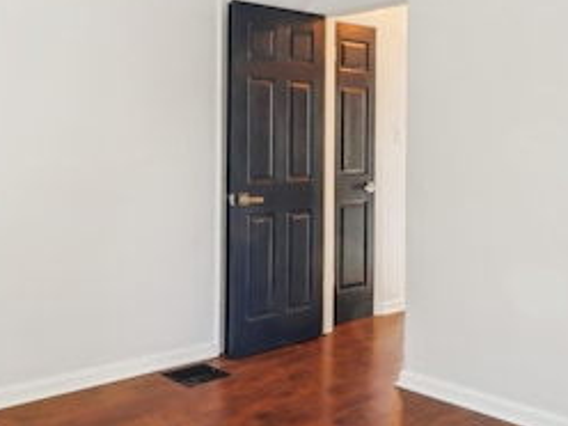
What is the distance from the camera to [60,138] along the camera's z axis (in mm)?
3485

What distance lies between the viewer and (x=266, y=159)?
14.4 ft

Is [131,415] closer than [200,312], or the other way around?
[131,415]

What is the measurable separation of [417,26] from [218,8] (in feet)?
3.99

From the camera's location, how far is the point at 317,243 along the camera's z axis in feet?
15.8

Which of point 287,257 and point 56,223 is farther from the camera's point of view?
point 287,257

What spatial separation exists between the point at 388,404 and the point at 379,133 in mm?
2406

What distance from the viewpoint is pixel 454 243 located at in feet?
12.2

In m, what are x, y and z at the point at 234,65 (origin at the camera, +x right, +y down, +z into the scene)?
(-0.32, -0.92, 4.15)

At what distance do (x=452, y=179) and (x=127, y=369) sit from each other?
2054mm

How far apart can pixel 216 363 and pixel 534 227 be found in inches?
77.0

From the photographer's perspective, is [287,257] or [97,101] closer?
[97,101]

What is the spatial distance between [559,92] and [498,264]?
2.87 ft

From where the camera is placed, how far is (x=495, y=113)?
352cm

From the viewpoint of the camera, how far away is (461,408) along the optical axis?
3713mm

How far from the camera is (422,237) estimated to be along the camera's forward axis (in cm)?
383

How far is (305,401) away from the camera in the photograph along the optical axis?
3670mm

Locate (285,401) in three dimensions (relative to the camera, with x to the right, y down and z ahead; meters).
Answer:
(-0.02, 0.95, 3.65)

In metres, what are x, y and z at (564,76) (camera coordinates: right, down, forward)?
(1.26, -0.64, 3.29)

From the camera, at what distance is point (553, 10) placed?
10.8 feet

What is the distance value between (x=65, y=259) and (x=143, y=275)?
0.53 metres
